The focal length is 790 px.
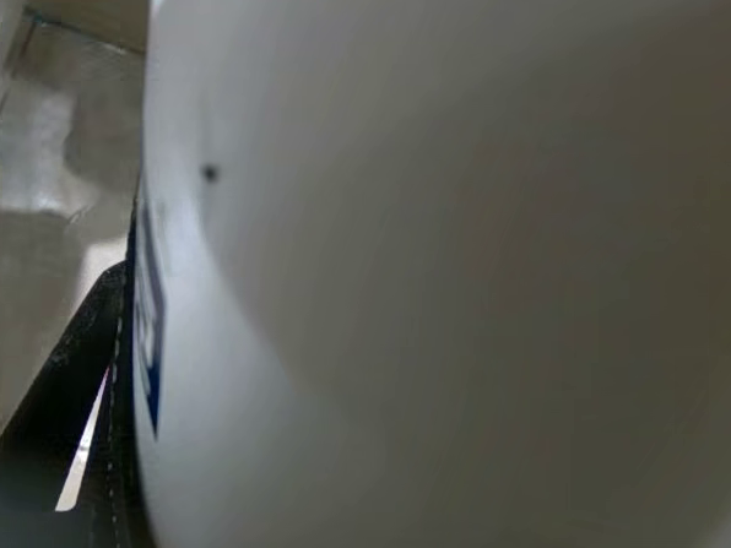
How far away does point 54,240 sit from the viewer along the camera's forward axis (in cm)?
66.2

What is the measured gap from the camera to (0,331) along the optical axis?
62.2 centimetres

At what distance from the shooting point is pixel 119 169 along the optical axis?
0.705m

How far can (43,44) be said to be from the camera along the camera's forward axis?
0.705 m

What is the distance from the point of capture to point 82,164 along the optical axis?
2.267 feet
